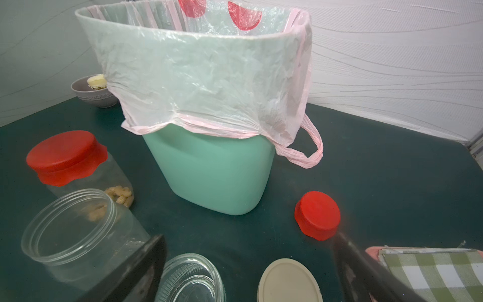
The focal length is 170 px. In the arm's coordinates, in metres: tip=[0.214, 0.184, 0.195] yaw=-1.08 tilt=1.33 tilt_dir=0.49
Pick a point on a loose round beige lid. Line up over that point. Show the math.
Loose round beige lid: pixel (289, 280)
Spot straight below the gripper: below the image
Offset right in the image ≈ 0.060 m
Offset up in the image ≈ 0.026 m
Image right, in the arm's axes = (cos(yaw), sin(yaw)) = (cos(-1.08), sin(-1.08)) = (0.471, -0.882)
Image up, in the arm's axes = (-sin(yaw), cos(yaw)) = (0.882, 0.471)
Move = offset right × image right + offset up × image up = 0.060 × (0.471, -0.882) + 0.026 × (0.882, 0.471) = (0.051, -0.041) m
Goal = tip + move = (0.214, 0.184) + (0.051, -0.041) = (0.265, 0.143) m
Length of the move = √(0.051² + (-0.041)²) = 0.065 m
Lined up to begin with (within 0.02 m)? 0.065 ≥ 0.02, so no
